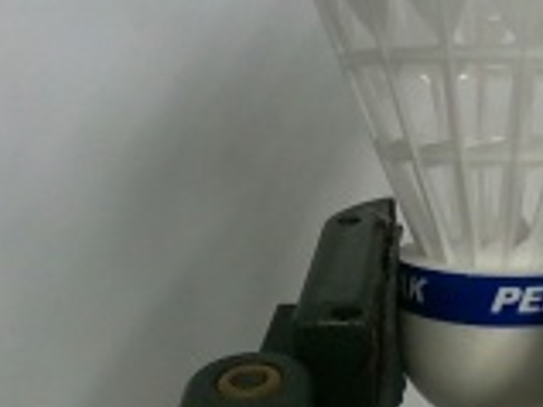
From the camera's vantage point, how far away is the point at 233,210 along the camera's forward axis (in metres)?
0.191

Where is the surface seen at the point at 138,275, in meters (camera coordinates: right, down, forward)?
(-0.032, 0.018, 0.192)

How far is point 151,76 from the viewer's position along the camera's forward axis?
0.198 metres

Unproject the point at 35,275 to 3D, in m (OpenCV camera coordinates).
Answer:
(-0.056, 0.018, 0.194)

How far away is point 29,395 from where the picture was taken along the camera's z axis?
0.191 metres

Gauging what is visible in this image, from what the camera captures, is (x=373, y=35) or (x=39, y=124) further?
(x=39, y=124)

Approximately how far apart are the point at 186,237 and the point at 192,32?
5.2cm

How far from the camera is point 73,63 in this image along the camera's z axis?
7.90 inches

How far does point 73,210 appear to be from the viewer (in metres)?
0.196

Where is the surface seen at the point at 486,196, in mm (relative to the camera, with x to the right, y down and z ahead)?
(21, -1, 70)

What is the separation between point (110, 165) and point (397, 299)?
12.5 cm

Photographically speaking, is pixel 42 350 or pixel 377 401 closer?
pixel 377 401

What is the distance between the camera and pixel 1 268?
0.641ft

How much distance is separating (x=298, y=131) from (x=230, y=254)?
35 millimetres

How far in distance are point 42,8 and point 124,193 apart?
0.169 feet

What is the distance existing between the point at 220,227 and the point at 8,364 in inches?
2.35

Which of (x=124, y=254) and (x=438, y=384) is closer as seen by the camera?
(x=438, y=384)

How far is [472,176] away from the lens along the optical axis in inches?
2.70

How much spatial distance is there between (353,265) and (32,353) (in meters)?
0.128

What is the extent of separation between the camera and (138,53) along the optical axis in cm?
19.9

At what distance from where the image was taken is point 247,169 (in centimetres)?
19.2
